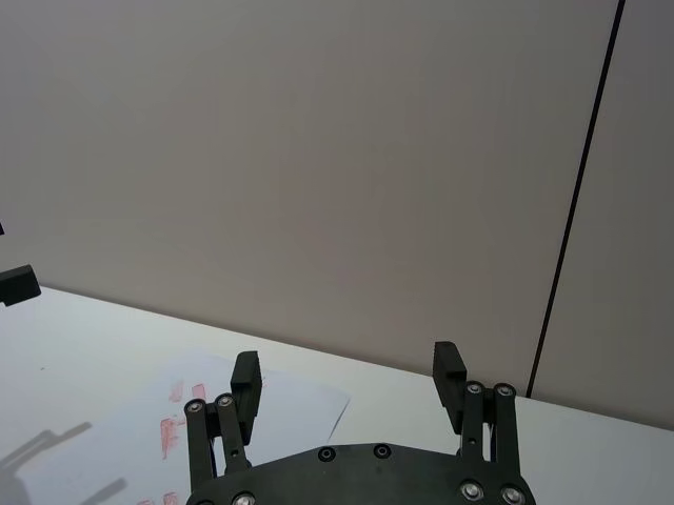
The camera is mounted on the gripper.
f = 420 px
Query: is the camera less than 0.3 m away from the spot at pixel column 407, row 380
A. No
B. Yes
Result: A
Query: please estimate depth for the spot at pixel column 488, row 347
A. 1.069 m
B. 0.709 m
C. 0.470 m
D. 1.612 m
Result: C
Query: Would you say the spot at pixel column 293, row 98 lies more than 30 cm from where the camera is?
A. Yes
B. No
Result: A
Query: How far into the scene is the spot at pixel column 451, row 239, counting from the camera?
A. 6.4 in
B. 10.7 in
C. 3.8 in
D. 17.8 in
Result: D
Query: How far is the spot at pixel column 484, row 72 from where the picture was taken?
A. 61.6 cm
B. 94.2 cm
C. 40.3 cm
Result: C
